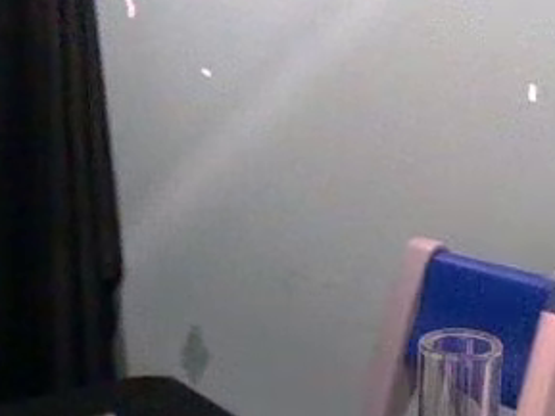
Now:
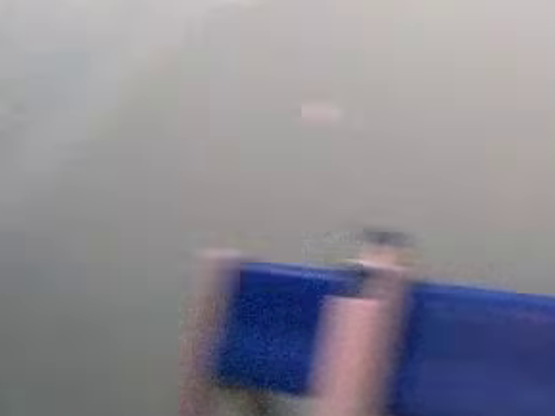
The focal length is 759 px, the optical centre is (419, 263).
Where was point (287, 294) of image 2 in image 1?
[482, 290]
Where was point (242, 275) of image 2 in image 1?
[439, 265]
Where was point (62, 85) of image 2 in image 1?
[276, 53]
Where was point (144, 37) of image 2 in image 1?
[354, 6]
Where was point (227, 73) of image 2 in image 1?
[434, 45]
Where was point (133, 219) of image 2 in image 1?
[336, 189]
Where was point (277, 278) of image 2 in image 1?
[474, 274]
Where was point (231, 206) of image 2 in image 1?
[431, 182]
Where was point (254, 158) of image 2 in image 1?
[457, 134]
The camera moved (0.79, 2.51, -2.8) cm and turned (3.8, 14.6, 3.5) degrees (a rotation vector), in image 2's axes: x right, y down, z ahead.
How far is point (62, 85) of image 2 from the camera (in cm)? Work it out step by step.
Match in image 1: (276, 53)
Lens distortion: small
Without the rotation = (276, 53) rotated by (-3.8, -14.6, -3.5) degrees = (53, 107)
Parallax in y = 107 − 85 = 22 px
Pixels from centre = 107 − 263 = -156 px
Depth = (focal length × move down − pixels from centre × move ahead) / parallax = (759 × 2.51 − (-156) × (-2.8)) / 22 = (1905.09 − 436.8) / 22 = 1468.29 / 22 = 66.7 cm
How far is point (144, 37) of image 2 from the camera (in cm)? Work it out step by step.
Match in image 1: (354, 6)
Lens distortion: small
Without the rotation = (354, 6) rotated by (-3.8, -14.6, -3.5) degrees = (139, 59)
Parallax in y = 59 − 37 = 22 px
Pixels from centre = 59 − 263 = -204 px
Depth = (focal length × move down − pixels from centre × move ahead) / parallax = (759 × 2.51 − (-204) × (-2.8)) / 22 = (1905.09 − 571.2) / 22 = 1333.89 / 22 = 60.6 cm
